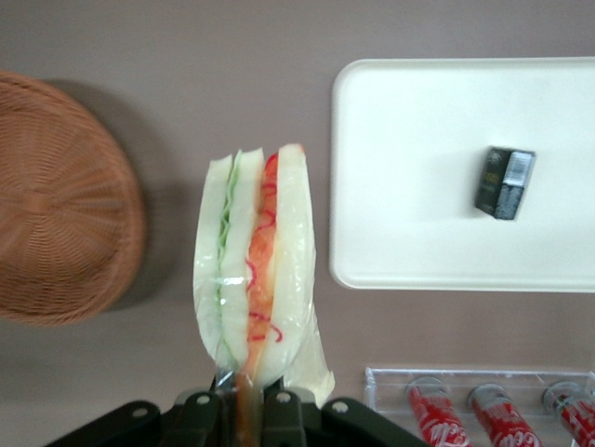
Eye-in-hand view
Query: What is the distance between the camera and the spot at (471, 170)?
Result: The depth is 41.2 cm.
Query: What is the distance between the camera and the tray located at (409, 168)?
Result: The depth is 41.5 cm.
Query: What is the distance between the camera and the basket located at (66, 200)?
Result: The depth is 43.4 cm.
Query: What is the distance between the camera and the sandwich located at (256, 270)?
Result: The depth is 13.1 cm.
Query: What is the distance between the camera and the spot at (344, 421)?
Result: The depth is 10.0 cm.
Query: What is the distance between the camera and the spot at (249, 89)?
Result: The depth is 40.3 cm.
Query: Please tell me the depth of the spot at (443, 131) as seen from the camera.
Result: It's 40.2 cm away.
